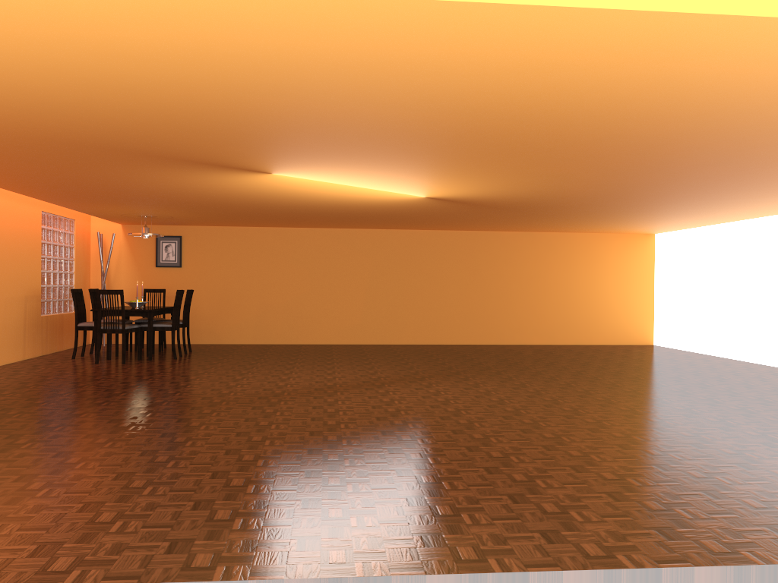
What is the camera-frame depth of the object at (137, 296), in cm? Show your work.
Edge pixels: (138, 280), (136, 308)
True size across the view ≈ 32.4 cm
Size in the image = √((138 − 136)² + (308 − 280)²) = 28 px
Focal length ≈ 670 px
Depth = focal length × true size / size in the image = 670 × 32.4 / 28 = 775.3 cm
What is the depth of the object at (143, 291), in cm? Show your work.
Edge pixels: (143, 281), (144, 306)
True size across the view ≈ 30.7 cm
Size in the image = √((144 − 143)² + (306 − 281)²) = 25 px
Depth = focal length × true size / size in the image = 670 × 30.7 / 25 = 822.8 cm
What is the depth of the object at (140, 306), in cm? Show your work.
Edge pixels: (124, 304), (148, 305)
True size across the view ≈ 27.8 cm
Size in the image = √((148 − 124)² + (305 − 304)²) = 24 px
Depth = focal length × true size / size in the image = 670 × 27.8 / 24 = 776.1 cm
